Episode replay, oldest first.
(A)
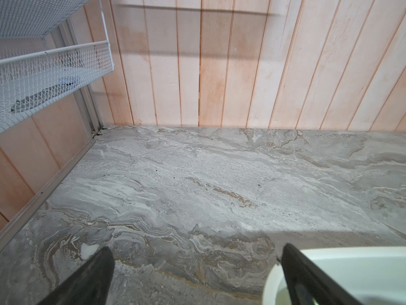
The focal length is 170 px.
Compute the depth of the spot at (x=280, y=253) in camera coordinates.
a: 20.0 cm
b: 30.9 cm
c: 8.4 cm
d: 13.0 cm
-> a
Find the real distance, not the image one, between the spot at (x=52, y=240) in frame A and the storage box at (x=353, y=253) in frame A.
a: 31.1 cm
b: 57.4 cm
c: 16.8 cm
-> a
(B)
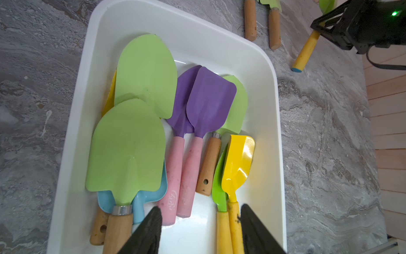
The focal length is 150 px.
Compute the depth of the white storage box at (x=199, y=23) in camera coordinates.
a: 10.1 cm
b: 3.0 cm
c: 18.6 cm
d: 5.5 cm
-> c
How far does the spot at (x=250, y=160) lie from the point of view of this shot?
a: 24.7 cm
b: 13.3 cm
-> a
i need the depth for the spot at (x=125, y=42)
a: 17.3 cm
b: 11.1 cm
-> a
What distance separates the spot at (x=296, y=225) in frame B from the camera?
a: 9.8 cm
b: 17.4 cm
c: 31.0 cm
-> c
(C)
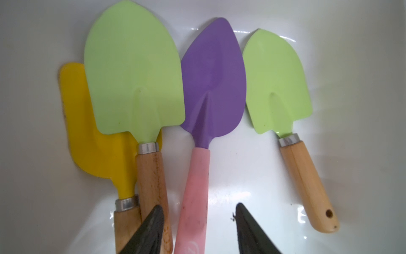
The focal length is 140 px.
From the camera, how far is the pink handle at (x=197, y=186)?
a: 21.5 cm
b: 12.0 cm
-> b
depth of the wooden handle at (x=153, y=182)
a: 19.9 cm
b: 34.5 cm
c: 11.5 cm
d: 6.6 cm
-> c
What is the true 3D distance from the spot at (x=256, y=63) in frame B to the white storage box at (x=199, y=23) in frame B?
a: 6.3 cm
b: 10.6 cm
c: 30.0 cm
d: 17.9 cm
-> b
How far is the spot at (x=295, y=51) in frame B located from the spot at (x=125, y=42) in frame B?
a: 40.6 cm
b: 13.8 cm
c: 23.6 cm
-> a
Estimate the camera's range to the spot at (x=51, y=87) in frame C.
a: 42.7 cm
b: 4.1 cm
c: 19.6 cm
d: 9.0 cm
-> d
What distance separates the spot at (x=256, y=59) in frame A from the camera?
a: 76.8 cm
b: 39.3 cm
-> b
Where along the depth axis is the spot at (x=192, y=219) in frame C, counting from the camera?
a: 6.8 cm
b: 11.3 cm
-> b
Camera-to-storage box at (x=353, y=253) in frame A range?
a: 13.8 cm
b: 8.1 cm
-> a
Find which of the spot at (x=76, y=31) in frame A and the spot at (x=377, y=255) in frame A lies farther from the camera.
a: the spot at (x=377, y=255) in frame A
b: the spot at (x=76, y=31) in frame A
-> b
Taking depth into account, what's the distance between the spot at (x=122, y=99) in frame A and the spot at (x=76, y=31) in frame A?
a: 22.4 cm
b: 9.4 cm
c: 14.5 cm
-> c
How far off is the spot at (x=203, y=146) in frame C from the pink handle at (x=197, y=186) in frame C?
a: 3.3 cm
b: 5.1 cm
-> a
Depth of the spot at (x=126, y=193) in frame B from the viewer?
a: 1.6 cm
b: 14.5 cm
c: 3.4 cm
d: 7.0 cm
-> b
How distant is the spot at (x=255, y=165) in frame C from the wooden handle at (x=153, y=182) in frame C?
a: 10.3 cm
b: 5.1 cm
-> a
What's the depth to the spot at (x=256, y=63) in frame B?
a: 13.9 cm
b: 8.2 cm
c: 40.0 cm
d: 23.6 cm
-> d
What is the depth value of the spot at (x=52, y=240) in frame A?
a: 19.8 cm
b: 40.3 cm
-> a
